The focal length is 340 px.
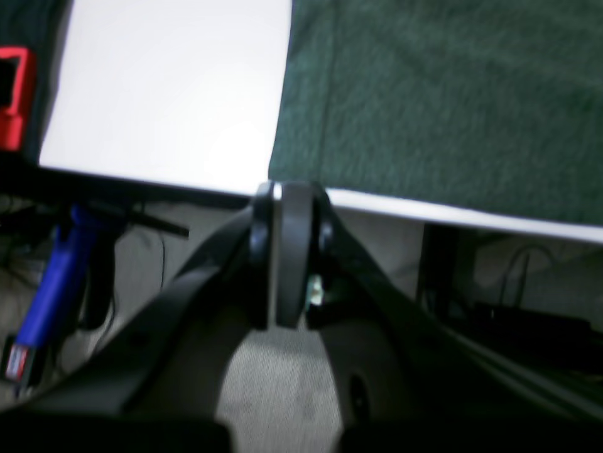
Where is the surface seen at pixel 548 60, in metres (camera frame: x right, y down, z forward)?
(0.106, -0.071, 0.149)

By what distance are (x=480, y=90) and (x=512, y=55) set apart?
0.021 meters

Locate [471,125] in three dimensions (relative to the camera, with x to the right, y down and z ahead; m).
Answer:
(0.073, -0.043, 0.149)

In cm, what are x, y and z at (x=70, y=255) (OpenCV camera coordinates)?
(-15.4, 2.0, 22.1)

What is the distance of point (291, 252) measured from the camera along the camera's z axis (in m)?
0.092

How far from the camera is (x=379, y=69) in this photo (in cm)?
15.7

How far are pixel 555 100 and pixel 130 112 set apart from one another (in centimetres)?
19.6

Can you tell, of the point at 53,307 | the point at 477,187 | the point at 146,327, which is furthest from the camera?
the point at 53,307

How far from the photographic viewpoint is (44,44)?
18.3 cm

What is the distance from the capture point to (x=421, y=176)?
0.488 feet

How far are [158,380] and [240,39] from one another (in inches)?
6.54

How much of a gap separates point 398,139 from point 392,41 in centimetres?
4.6

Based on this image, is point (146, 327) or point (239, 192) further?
point (239, 192)

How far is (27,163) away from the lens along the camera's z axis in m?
0.178

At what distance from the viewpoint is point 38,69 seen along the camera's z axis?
0.180 meters

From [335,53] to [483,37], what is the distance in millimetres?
65

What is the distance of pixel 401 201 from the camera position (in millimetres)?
149

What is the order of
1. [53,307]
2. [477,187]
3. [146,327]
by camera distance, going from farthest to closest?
[53,307] → [477,187] → [146,327]

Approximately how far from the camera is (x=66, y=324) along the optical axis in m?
0.232

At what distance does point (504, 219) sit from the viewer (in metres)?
0.142

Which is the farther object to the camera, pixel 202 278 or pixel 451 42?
pixel 451 42

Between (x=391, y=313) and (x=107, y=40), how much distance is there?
0.203m

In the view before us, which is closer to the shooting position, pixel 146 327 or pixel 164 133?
pixel 146 327
